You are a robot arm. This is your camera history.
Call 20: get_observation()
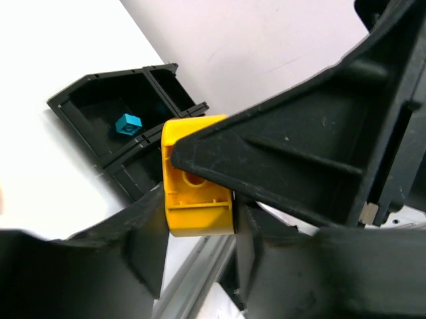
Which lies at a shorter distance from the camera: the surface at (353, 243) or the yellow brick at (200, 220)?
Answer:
surface at (353, 243)
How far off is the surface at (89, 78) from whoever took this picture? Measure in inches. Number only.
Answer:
14.5
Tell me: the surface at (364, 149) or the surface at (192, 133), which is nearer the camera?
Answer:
surface at (364, 149)
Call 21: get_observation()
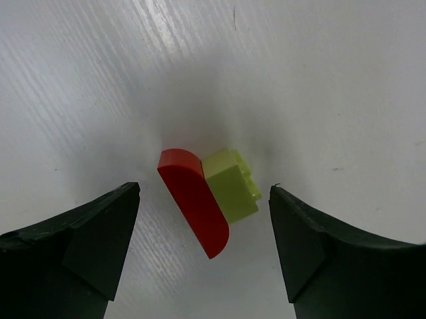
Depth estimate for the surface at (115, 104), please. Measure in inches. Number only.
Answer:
5.9
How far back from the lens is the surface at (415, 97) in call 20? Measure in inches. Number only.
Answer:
3.5
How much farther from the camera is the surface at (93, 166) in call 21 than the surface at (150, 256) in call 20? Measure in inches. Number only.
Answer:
2.8
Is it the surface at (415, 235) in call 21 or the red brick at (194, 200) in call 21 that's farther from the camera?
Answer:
surface at (415, 235) in call 21
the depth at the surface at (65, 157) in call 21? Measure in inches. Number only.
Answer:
6.1
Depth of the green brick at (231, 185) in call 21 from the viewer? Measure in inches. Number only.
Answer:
5.5
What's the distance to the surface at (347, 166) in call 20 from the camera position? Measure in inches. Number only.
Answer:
3.8
